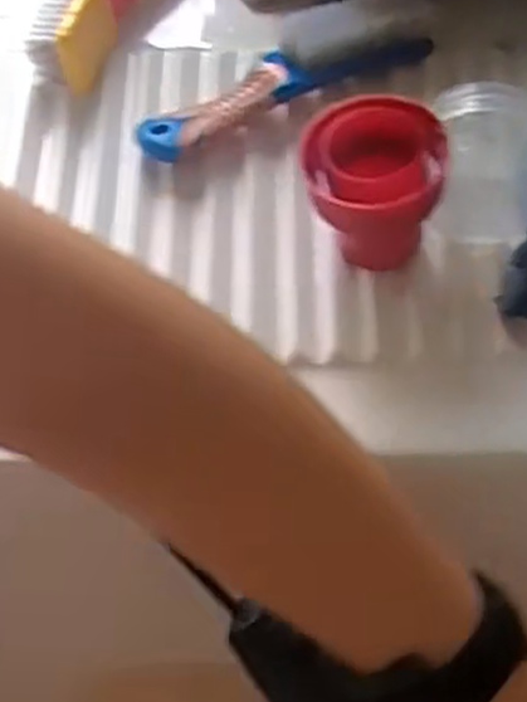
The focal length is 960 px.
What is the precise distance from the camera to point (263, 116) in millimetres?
456

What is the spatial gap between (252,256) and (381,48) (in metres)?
0.117

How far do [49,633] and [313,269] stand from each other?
0.206 metres

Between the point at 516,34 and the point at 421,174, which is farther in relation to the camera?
the point at 516,34

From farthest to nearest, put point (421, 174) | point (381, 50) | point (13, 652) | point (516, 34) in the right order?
point (516, 34) → point (381, 50) → point (13, 652) → point (421, 174)

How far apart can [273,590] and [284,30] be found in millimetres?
292

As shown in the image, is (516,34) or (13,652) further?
(516,34)

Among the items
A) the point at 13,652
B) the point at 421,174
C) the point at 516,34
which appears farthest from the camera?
the point at 516,34

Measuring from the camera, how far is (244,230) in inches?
17.94

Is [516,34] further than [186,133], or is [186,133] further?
[516,34]

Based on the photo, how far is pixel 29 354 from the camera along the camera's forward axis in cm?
23.4

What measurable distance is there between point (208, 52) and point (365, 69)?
80mm

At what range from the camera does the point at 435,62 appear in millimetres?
493

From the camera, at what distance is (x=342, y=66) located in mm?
467

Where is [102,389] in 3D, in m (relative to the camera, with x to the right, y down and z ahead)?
(-0.039, 0.010, 0.239)

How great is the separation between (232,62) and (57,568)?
0.862 ft

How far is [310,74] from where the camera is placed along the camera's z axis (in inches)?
18.01

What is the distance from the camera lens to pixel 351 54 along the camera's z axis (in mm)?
467

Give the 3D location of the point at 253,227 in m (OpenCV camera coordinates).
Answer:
(-0.004, -0.057, 0.452)

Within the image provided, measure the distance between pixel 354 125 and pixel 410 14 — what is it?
5.05 inches

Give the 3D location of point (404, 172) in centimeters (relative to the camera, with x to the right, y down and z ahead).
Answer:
(5.4, -6.8, 36.6)

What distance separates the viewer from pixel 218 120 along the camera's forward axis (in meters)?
0.449

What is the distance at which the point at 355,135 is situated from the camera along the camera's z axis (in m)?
0.383
